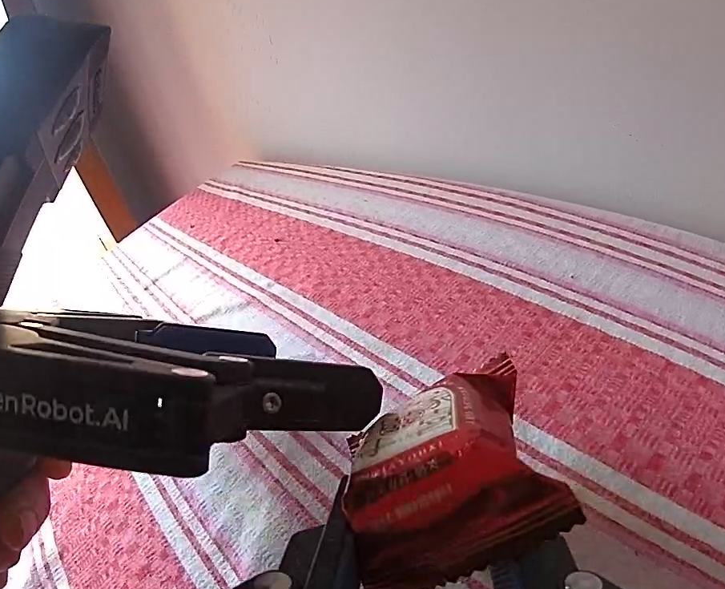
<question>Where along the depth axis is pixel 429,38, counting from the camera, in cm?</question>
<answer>~27.4 centimetres</answer>
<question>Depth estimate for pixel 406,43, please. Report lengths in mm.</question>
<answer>~290 millimetres</answer>
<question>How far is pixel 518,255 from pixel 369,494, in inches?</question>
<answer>~6.6 inches</answer>
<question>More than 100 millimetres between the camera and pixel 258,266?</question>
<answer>yep</answer>
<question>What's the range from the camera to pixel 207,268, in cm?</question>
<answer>~32.3 centimetres</answer>
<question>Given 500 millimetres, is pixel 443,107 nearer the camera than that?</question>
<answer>yep</answer>
